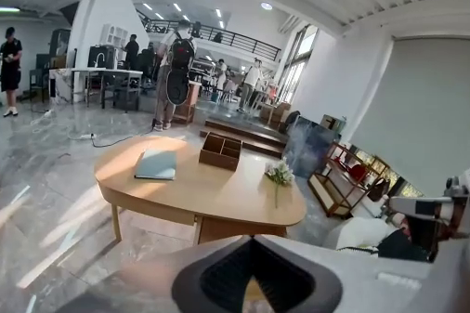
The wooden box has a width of 19.6 centimetres.
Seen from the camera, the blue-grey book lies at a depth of 50.8 centimetres.
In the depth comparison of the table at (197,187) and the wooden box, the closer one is the table.
